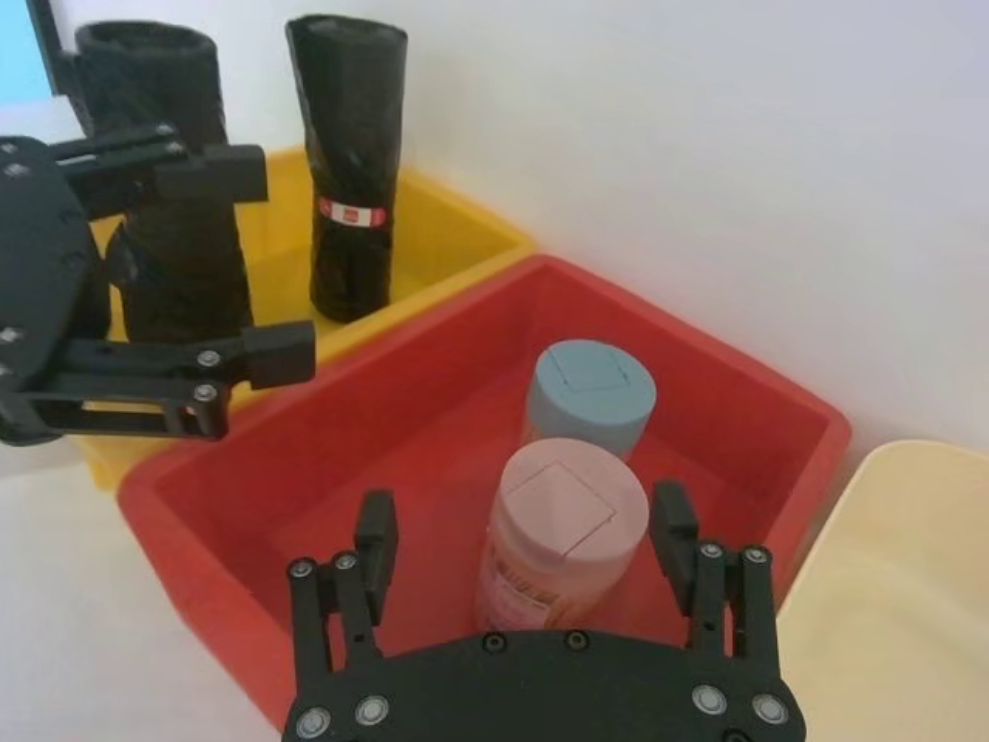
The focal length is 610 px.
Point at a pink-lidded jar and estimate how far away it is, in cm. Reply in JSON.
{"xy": [563, 504], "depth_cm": 19.1}
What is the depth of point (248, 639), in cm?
16.0
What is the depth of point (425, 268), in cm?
39.4
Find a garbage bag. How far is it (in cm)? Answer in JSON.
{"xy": [350, 155], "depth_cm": 29.5}
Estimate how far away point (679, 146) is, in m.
0.29
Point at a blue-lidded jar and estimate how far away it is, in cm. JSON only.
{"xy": [591, 387], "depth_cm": 23.5}
